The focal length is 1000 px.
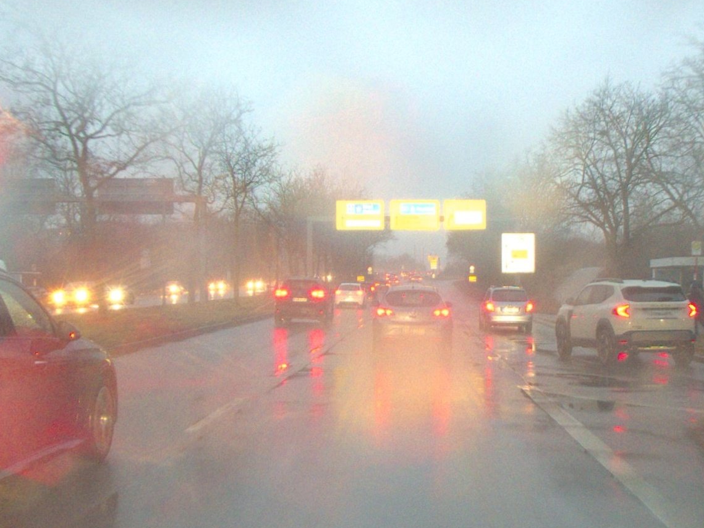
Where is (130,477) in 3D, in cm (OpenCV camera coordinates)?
(-171, 158, 786)

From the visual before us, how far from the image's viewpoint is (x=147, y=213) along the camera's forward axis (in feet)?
196

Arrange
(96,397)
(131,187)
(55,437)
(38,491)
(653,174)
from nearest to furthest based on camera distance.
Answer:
(38,491), (55,437), (96,397), (653,174), (131,187)

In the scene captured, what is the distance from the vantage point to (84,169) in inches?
1394

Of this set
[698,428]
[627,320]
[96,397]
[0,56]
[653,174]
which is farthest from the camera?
[653,174]

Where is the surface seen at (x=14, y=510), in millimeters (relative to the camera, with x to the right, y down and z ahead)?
(-2177, 1521, 6630)

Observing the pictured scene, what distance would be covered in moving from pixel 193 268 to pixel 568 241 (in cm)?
3350

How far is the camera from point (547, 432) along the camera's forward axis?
71.2 m

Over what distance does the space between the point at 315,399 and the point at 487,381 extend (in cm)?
1254

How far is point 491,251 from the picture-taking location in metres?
72.6

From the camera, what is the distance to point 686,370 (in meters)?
17.2

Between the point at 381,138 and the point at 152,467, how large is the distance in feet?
213

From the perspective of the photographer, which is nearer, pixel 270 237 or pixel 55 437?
pixel 55 437

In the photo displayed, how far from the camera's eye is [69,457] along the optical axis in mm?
7506

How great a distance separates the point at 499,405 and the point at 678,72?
132ft

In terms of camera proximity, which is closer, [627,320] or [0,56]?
[627,320]

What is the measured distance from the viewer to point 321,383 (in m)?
72.7

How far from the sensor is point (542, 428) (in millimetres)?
71271

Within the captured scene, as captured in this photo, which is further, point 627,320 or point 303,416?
point 303,416

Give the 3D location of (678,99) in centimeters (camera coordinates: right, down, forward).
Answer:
(1467, -705, 4398)

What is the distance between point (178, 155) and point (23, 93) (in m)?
17.2

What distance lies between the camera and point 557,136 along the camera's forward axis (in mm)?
71419

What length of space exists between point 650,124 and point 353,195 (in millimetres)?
29777
